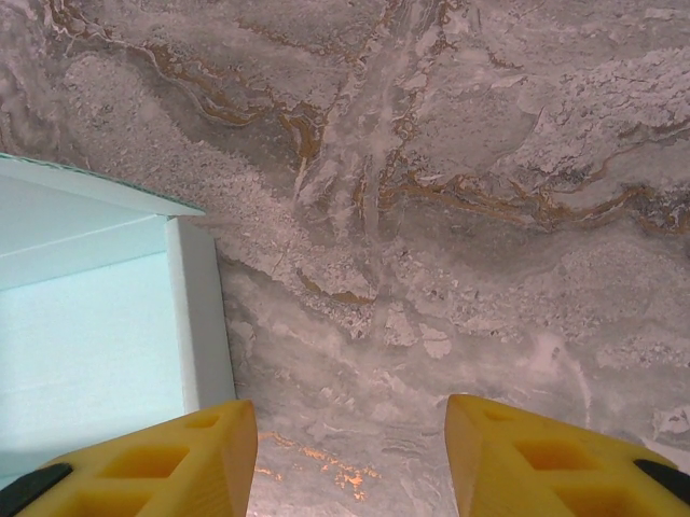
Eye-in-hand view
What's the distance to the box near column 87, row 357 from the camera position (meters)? ~0.216 m
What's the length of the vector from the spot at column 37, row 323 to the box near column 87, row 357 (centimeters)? ~3.7 cm
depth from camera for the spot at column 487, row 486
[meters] ~0.068 m
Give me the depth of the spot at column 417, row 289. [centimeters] ~19.3 cm
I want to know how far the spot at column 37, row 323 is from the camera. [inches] ~8.8 in
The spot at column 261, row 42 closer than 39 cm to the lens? yep
